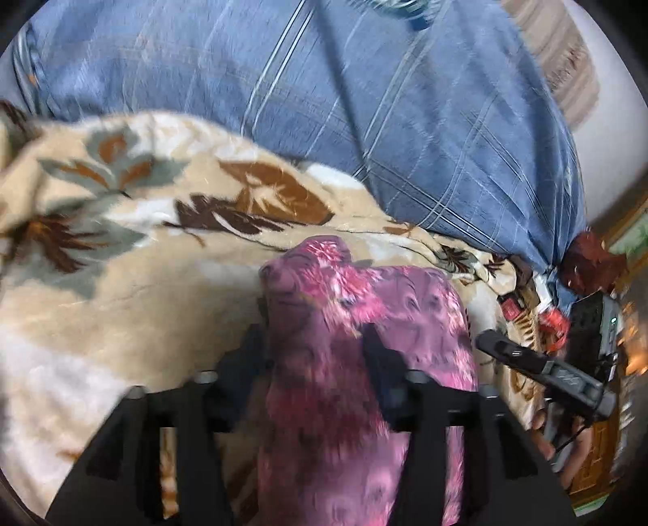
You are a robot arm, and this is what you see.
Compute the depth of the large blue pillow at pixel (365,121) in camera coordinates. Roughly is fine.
The distance from the camera to the large blue pillow at pixel (365,121) is 24 cm.

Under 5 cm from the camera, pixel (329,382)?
No

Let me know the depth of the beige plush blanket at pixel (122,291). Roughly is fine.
The distance from the camera to the beige plush blanket at pixel (122,291) is 12 cm.

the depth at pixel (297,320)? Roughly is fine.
Along the camera's viewing axis, pixel (297,320) is 12 cm out.

